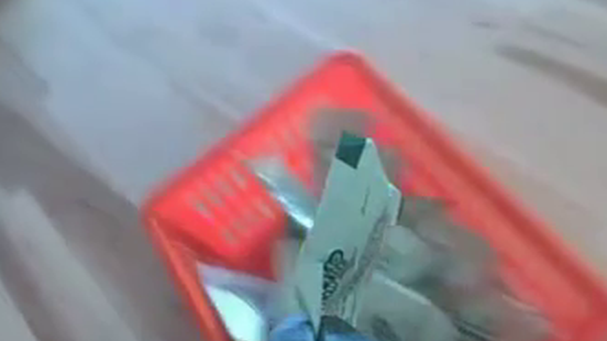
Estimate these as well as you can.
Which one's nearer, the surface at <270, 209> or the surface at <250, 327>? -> the surface at <250, 327>
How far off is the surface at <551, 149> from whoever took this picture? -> around 10.4 in
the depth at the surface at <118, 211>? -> around 12.9 in
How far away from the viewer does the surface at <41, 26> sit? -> around 17.3 in
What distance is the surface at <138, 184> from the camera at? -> around 13.1 in
